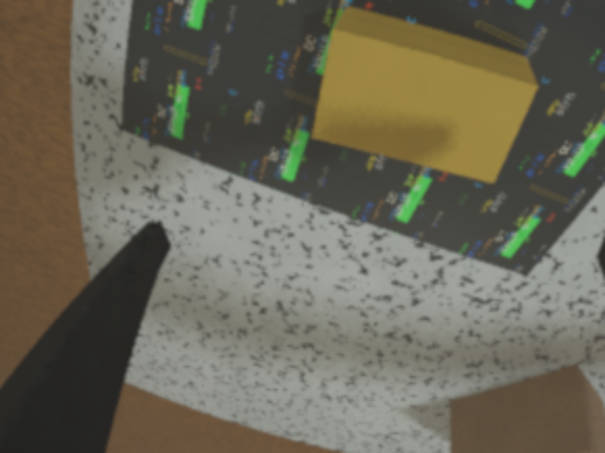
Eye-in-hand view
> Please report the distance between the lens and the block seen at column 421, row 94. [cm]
about 15.0 centimetres
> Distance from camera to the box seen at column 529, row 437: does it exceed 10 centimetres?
yes
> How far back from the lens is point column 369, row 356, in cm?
about 35.3 centimetres
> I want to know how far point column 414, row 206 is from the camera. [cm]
about 21.7 centimetres
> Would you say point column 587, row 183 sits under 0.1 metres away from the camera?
no
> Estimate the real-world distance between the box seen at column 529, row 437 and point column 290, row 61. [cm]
about 30.7 centimetres
